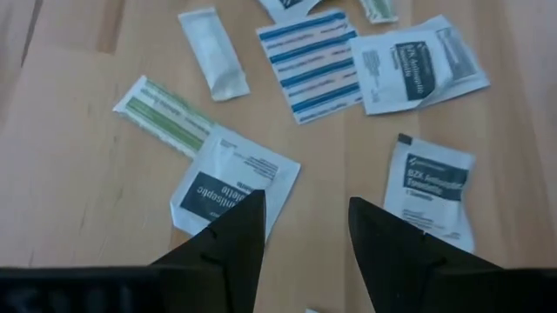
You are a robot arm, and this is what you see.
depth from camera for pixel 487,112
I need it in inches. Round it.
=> approximately 7 in
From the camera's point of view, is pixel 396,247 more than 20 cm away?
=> no
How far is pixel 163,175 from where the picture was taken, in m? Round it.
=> approximately 0.14 m
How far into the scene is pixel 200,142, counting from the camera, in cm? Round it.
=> approximately 15 cm
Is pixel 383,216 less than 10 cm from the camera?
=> yes
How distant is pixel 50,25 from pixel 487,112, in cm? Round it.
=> approximately 26 cm
